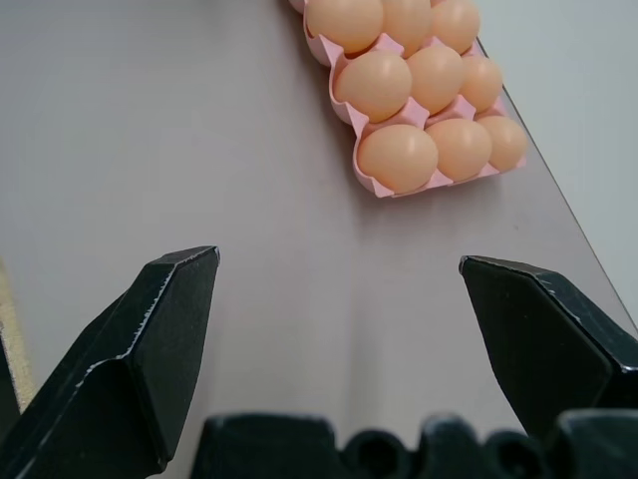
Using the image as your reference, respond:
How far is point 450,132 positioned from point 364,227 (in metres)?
0.078

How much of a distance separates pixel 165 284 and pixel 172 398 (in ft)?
0.068

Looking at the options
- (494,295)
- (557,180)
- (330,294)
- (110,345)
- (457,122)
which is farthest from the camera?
(557,180)

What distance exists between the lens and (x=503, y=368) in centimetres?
8.5

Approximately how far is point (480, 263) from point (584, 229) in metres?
0.286

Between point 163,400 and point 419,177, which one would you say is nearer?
point 163,400

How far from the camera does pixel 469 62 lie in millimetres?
262

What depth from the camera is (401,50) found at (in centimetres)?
24.7

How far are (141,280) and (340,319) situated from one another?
14.0 cm

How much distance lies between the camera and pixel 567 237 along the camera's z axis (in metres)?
0.303

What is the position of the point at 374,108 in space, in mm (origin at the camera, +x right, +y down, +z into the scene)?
(34, -74, 222)

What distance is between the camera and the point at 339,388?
186 millimetres

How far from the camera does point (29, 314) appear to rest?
15.4 centimetres

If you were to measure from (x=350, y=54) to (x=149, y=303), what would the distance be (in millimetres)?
218

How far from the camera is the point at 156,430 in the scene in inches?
2.53

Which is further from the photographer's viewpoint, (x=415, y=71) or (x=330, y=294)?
(x=415, y=71)

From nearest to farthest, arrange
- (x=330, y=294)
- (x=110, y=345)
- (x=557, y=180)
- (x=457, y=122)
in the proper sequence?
(x=110, y=345) < (x=330, y=294) < (x=457, y=122) < (x=557, y=180)

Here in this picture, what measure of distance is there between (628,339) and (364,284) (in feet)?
0.502

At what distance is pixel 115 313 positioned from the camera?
6.3cm

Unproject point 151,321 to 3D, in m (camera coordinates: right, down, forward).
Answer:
(-0.026, 0.013, 0.063)

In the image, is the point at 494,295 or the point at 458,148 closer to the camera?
the point at 494,295

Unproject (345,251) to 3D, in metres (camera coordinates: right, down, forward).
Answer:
(0.017, 0.007, 0.216)

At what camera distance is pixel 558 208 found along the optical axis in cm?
31.1
